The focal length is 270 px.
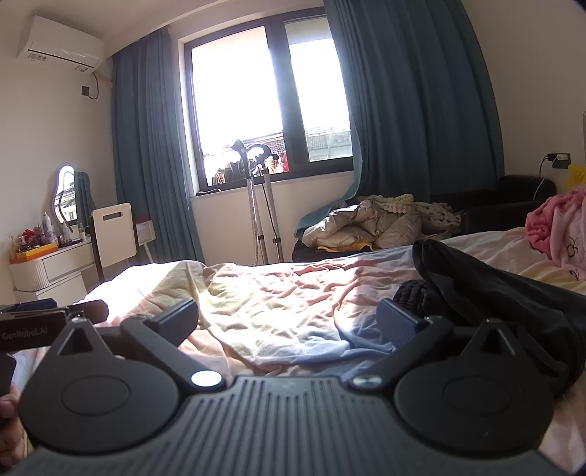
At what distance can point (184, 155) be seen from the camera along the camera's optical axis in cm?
197.3

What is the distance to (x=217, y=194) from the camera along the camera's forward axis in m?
2.009

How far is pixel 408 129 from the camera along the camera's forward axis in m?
1.630

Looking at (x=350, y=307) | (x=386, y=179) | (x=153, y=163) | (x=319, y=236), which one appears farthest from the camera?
(x=153, y=163)

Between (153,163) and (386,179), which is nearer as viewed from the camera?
(386,179)

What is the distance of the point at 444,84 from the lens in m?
1.499

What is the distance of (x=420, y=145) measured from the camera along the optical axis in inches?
63.67

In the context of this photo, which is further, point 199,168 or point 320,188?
point 199,168

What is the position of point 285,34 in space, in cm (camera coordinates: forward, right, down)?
(180.4, -2.3, -163.9)

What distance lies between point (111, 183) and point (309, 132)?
172.3 centimetres

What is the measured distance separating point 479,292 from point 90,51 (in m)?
2.652

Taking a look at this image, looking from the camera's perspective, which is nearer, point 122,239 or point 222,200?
point 122,239

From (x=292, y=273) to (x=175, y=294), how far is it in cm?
30.6

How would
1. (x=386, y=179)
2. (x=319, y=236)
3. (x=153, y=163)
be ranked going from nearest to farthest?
(x=319, y=236) < (x=386, y=179) < (x=153, y=163)

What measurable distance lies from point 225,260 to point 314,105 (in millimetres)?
1372

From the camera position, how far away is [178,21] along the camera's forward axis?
1.732m

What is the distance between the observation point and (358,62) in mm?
1550

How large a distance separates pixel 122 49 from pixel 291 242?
7.875ft

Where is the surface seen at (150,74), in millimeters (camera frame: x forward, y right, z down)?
(1806, -1156, -1357)

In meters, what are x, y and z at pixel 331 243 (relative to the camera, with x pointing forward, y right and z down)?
(1.381, 0.220, 0.041)

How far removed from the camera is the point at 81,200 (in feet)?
5.275

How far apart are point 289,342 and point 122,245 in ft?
4.839

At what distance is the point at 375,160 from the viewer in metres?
1.697
